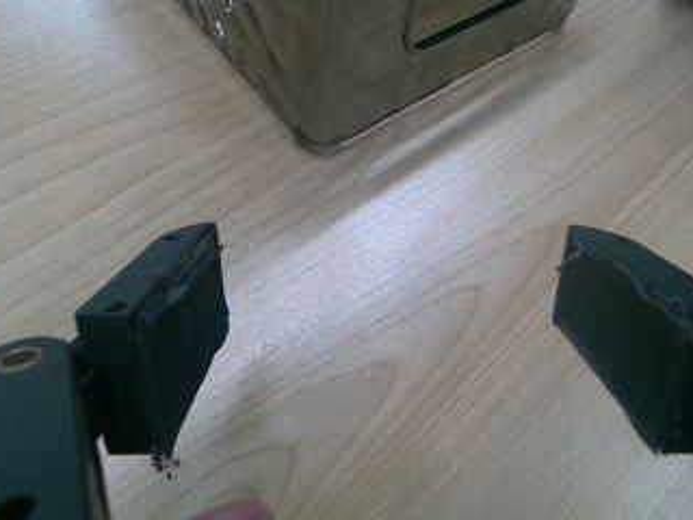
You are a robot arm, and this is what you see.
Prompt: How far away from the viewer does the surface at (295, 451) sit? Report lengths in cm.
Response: 12.8 cm, roughly.

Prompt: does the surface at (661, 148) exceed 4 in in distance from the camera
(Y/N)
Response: Y

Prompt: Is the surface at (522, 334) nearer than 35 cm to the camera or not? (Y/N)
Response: Y

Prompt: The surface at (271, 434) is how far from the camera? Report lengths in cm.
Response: It's roughly 12.9 cm from the lens.

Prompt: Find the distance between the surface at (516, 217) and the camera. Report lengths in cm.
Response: 16.7 cm from the camera.

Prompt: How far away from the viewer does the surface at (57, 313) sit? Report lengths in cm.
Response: 13.8 cm.

